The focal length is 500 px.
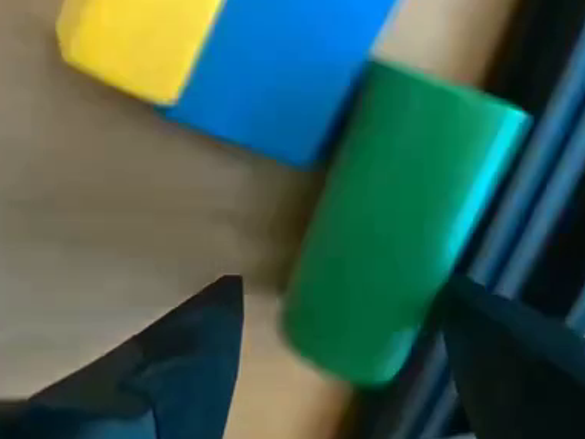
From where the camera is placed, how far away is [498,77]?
0.12m

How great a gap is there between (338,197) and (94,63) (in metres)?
0.05

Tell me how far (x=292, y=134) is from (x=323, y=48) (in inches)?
0.61

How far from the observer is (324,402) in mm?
156

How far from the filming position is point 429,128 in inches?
3.41

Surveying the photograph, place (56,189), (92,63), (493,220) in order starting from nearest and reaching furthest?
(92,63) → (56,189) → (493,220)

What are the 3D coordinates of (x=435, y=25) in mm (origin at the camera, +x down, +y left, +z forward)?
(-41, -30, 104)

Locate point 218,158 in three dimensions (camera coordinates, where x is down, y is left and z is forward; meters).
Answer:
(-0.012, 0.015, 0.100)

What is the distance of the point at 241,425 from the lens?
14.5cm

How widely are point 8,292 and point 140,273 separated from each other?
0.03 meters

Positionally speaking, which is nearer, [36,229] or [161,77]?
[161,77]

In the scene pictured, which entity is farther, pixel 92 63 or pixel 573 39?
pixel 573 39

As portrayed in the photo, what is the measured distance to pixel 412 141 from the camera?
0.09 meters

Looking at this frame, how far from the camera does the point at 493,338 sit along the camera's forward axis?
0.09 meters

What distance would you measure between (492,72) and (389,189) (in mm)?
49

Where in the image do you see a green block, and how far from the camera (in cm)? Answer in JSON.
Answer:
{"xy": [401, 220], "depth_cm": 9.2}

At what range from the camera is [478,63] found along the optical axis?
11.4 cm

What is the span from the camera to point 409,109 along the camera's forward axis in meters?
0.09
